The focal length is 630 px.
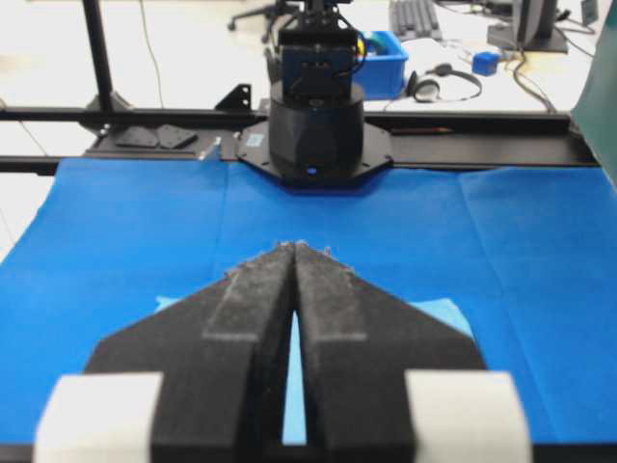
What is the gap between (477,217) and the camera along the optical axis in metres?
0.645

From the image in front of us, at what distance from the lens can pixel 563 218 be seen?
2.110 feet

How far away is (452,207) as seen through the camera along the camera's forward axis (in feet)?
2.160

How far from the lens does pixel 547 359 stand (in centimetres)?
48.2

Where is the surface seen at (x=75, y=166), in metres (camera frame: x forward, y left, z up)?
(0.728, 0.266, 0.086)

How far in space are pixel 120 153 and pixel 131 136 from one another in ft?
0.144

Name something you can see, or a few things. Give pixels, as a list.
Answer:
- towel [452,313]

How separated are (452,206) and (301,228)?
0.165m

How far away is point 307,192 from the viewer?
0.680 meters

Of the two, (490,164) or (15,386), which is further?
(490,164)

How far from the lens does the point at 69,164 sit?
0.732m

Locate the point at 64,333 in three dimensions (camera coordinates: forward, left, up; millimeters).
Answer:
(504, 193, -75)

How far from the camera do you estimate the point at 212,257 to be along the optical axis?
585mm

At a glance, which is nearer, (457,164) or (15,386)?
(15,386)

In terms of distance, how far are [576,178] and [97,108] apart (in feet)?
2.005

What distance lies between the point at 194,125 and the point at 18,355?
0.414 m

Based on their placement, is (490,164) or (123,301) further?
(490,164)

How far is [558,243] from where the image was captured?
60.8cm
